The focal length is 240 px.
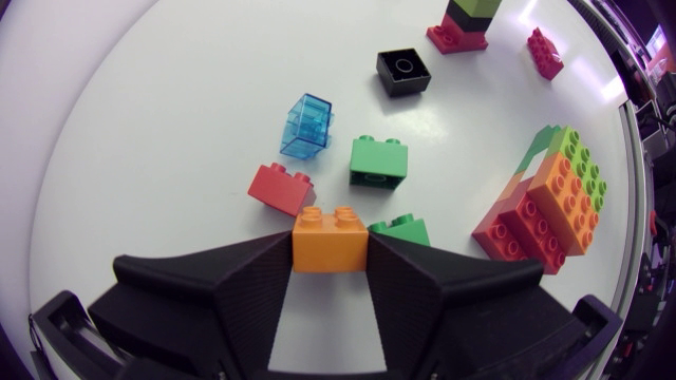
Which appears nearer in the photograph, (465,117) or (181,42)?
(465,117)

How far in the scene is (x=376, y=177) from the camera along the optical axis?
143mm

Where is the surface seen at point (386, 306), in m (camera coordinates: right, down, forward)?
(0.020, 0.045, 0.069)

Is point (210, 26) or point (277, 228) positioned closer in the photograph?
point (277, 228)

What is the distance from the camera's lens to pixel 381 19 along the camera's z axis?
20.3 centimetres

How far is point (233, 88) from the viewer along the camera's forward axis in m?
0.189

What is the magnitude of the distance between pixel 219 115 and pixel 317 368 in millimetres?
206

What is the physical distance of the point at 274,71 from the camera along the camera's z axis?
19.0 centimetres

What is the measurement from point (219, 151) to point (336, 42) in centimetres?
13.9

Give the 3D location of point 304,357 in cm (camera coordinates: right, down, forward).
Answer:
(-1.5, 12.3, 12.4)

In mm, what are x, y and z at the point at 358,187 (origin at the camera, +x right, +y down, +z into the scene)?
(21, 10, 156)

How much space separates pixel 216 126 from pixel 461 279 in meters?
0.191

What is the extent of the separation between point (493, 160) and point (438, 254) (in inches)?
5.36

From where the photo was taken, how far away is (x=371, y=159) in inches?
5.06

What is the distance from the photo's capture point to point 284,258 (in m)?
0.087

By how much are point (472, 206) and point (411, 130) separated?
71 mm

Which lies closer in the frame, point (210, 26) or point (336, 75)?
point (336, 75)

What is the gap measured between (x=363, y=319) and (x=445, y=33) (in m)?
0.250

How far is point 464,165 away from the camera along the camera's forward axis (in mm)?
155

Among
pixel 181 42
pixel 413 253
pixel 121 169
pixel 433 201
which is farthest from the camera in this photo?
pixel 181 42

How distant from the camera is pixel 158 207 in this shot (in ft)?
0.532

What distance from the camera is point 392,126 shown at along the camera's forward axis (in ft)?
0.548

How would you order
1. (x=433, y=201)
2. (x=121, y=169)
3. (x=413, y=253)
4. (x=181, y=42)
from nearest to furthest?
(x=413, y=253) → (x=433, y=201) → (x=121, y=169) → (x=181, y=42)
